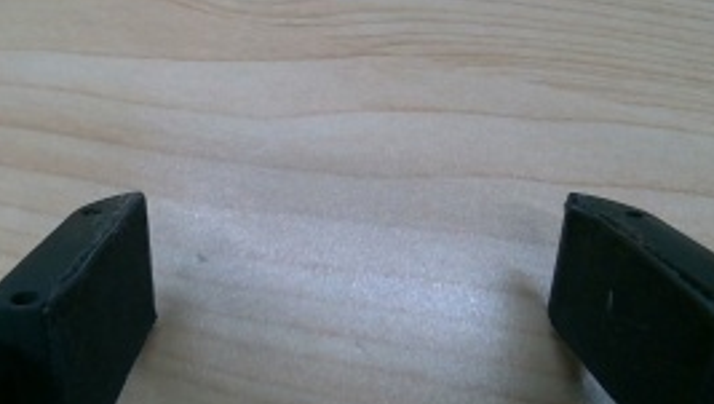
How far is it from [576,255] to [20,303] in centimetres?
7.6

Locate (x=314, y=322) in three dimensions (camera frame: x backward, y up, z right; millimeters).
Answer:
(-104, -22, -8)

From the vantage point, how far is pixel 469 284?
11.0cm

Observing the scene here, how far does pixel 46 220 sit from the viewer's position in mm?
110

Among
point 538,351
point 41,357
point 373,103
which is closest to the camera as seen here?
point 41,357

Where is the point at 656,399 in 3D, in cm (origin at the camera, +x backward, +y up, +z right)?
(-7.4, -2.4, 3.7)

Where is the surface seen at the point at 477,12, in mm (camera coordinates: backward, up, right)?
(-146, 46, 29)

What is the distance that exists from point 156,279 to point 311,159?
1.56 inches

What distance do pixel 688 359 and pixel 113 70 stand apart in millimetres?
121

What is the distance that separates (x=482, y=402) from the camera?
0.327 feet

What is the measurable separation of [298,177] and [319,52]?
3.5 cm

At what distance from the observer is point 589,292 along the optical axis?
0.09 m

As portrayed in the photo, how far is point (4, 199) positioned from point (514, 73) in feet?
0.37

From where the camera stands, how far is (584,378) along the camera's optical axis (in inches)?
4.07

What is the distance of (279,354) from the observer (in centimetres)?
10.1

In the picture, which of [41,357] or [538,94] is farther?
[538,94]

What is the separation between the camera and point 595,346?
85 mm

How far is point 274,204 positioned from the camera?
11.5 centimetres

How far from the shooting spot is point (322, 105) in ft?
0.42

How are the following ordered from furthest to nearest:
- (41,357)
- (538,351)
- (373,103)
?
(373,103) → (538,351) → (41,357)

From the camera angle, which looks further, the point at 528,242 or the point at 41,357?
the point at 528,242

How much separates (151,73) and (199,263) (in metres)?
0.05

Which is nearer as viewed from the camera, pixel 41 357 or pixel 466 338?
pixel 41 357
